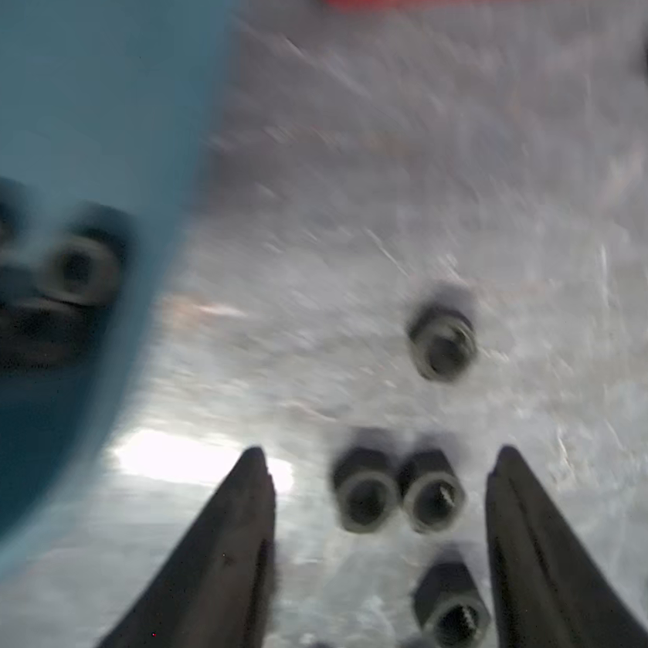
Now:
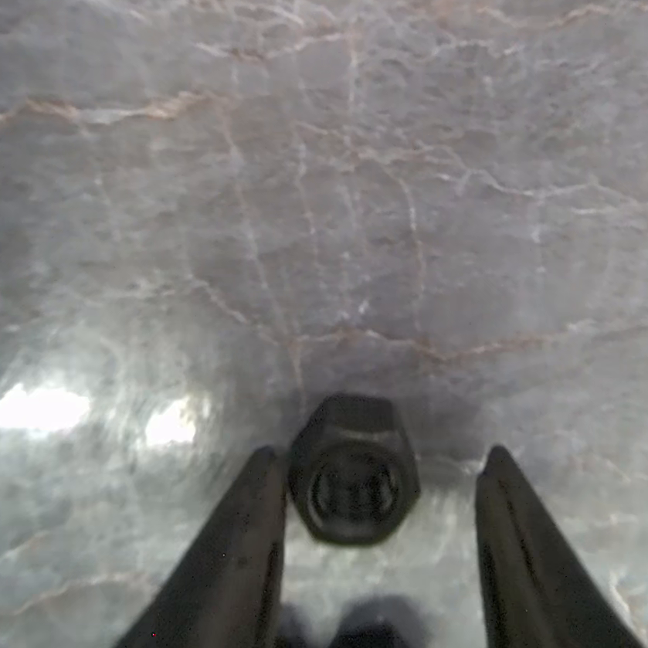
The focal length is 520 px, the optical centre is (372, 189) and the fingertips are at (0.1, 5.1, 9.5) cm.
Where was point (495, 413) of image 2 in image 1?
[510, 326]
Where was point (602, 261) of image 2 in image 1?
[569, 248]
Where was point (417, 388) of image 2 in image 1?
[472, 307]
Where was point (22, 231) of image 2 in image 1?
[288, 195]
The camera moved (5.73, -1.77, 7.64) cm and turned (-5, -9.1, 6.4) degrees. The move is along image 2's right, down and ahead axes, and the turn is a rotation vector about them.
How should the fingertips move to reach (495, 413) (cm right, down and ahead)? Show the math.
Match in image 1: (510, 326)
Lens distortion: small
With the camera's turn undone = (510, 326) rotated by (5, 9.1, -6.4) degrees = (612, 264)
Shift in y = 264 - 413 = -149 px
Pixels from centre = 264 - 189 = 75 px
Depth = (focal length × move down - pixels from centre × move ahead) / shift = (520 × (-1.77) - 75 × 7.64) / (-149) = (-920.4 - 573) / (-149) = -1493.4 / (-149) = 10.0 cm
Right of the camera ≈ 2.4 cm
Down from the camera ≈ 4.0 cm
Offset = (right, down, depth) - fingertips = (2.4, 4.0, 10.0) - (0.1, 5.1, 9.5) = (2.3, -1.1, 0.5) cm
Between the fingers? maybe
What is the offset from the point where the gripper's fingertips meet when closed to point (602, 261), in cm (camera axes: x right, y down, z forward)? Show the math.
Match in image 1: (569, 248)
Lens distortion: small
With the camera's turn undone = (569, 248) rotated by (5, 9.1, -6.4) degrees = (672, 176)
Shift in y = 176 - 261 = -85 px
Pixels from centre = 176 - 189 = -13 px
Depth = (focal length × move down - pixels from centre × move ahead) / shift = (520 × (-1.77) - (-13) × 7.64) / (-85) = (-920.4 - (-99.32)) / (-85) = -821.08 / (-85) = 9.7 cm
Right of the camera = (x - centre x) × depth / focal length = (602 - 372) × 9.7 / 520 = 4.3 cm
Down from the camera = (y - centre y) × depth / focal length = (261 - 189) × 9.7 / 520 = 1.3 cm
Offset = (right, down, depth) - fingertips = (4.3, 1.3, 9.7) - (0.1, 5.1, 9.5) = (4.2, -3.8, 0.2) cm
Between the fingers? no
